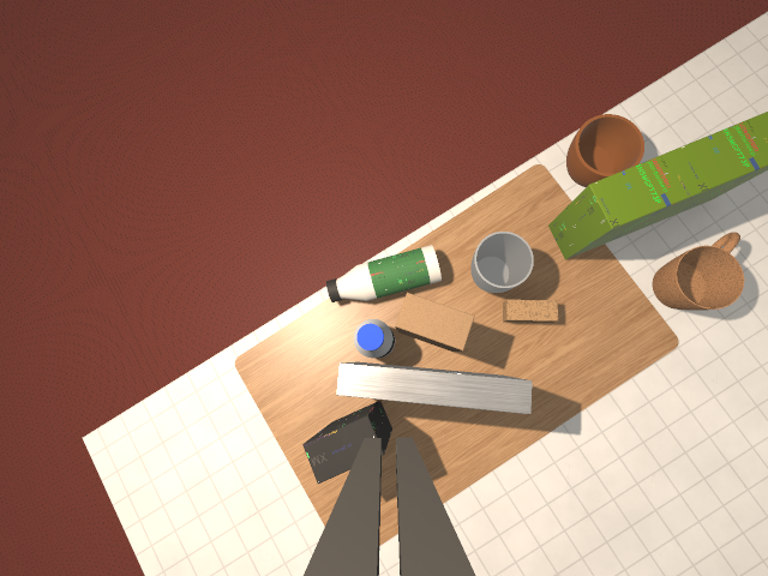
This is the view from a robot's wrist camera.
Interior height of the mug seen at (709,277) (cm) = 6
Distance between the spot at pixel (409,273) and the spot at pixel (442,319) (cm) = 10
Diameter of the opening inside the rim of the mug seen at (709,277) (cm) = 7
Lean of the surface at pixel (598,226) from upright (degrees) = 0
